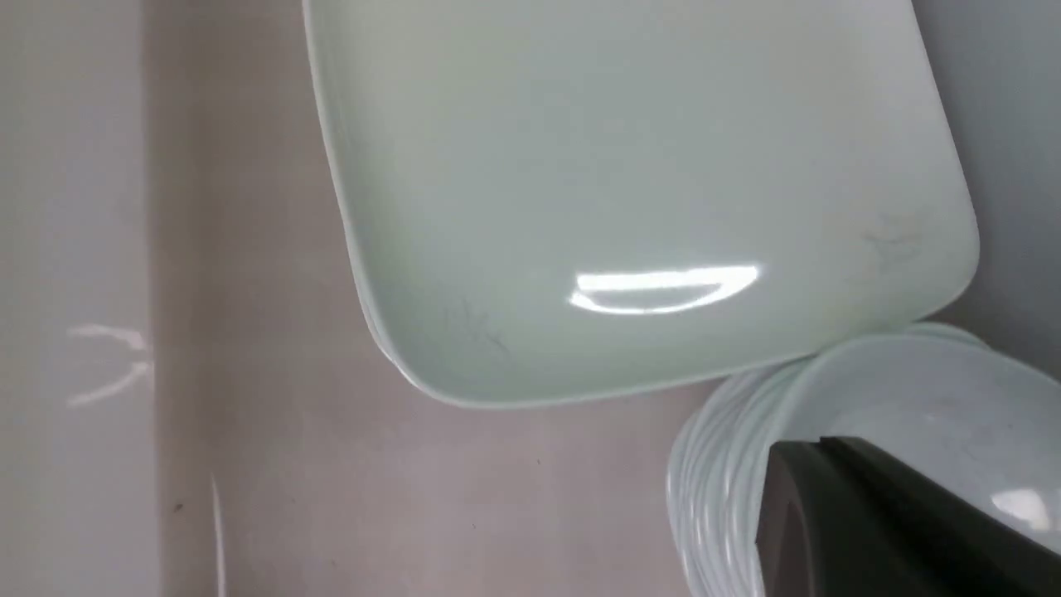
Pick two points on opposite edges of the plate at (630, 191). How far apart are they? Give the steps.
True span ≈ 23.7 cm
Edges: (340, 203), (971, 203)
Apparent span = 971 - 340 = 631 px
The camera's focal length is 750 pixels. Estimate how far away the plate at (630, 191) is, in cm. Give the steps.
Depth = focal length · true span / apparent span = 750 · 23.7 / 631 = 28.2 cm
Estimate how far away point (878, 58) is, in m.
0.309
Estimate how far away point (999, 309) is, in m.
0.306
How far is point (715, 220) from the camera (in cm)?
29.6
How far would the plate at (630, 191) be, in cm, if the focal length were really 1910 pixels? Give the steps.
Depth = focal length · true span / apparent span = 1910 · 23.7 / 631 = 71.7 cm
